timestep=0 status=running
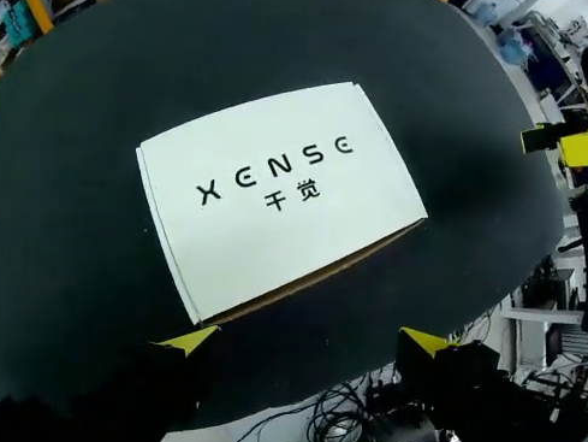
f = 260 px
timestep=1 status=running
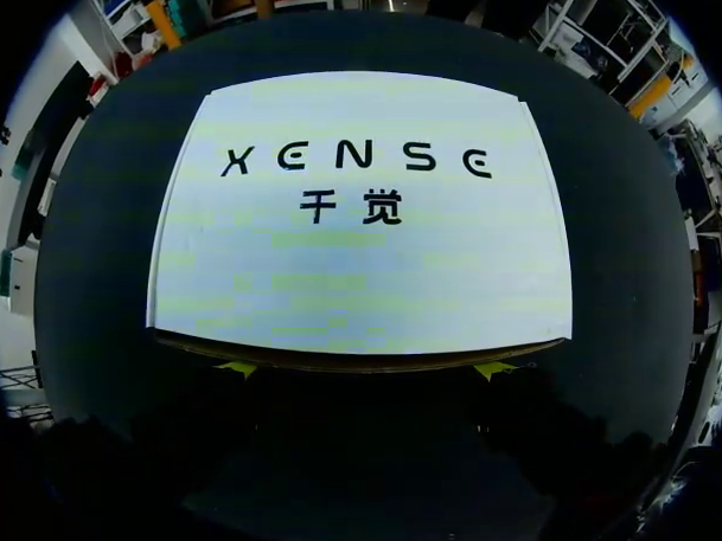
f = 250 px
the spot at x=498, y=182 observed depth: 8.4 cm.
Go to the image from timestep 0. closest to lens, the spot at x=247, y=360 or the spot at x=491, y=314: The spot at x=247, y=360.
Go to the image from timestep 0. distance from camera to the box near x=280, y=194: 17.4 cm.
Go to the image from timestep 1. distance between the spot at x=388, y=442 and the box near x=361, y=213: 11.7 cm.
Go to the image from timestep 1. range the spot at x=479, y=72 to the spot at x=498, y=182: 17.0 cm.
